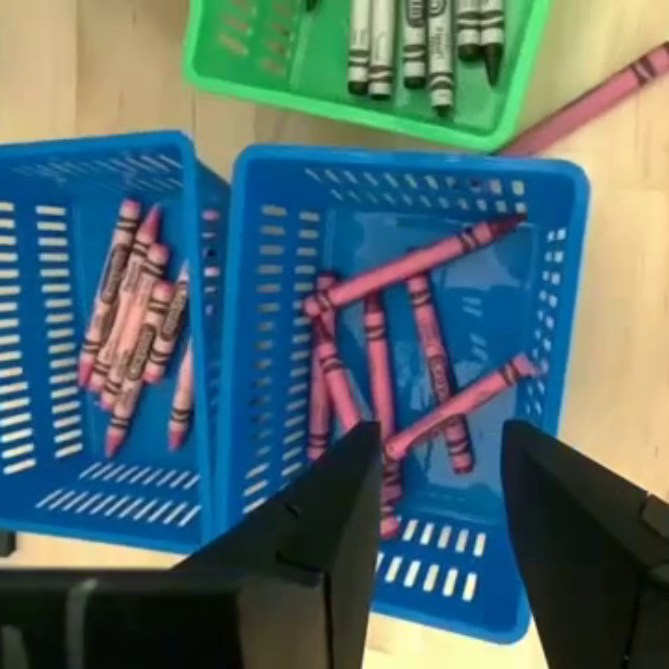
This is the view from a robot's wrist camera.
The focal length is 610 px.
**Question:** Current distance from fingertips to the red crayon located at (131,210)?
a) 81 cm
b) 41 cm
c) 21 cm
d) 159 cm
**Answer:** c)

**Question:** How far ahead of your fingertips is the magenta crayon located at (651,65), counting only the way the gripper faces?
a) 13 cm
b) 28 cm
**Answer:** a)

**Question:** How far apart are the fingertips and the green tray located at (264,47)?
a) 18 cm
b) 30 cm
c) 11 cm
**Answer:** a)

